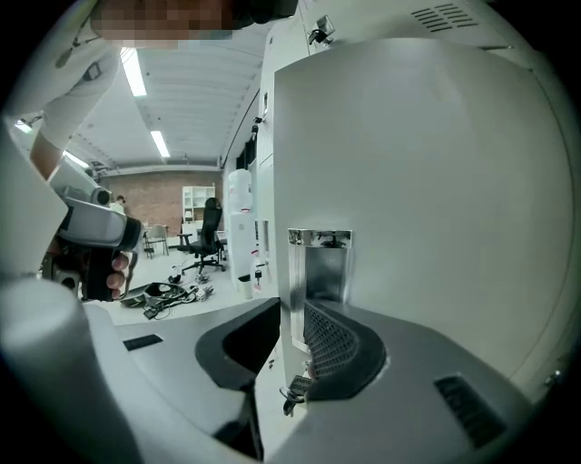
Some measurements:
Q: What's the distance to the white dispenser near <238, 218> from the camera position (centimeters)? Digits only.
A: 137.4
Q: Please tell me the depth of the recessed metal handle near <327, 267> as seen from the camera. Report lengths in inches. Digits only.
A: 3.9
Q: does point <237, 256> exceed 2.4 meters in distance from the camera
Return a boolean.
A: false
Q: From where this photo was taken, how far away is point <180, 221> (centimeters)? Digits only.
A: 355.3
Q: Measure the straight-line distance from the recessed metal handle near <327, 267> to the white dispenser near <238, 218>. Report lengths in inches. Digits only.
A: 55.6
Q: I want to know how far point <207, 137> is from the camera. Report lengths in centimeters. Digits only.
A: 266.4
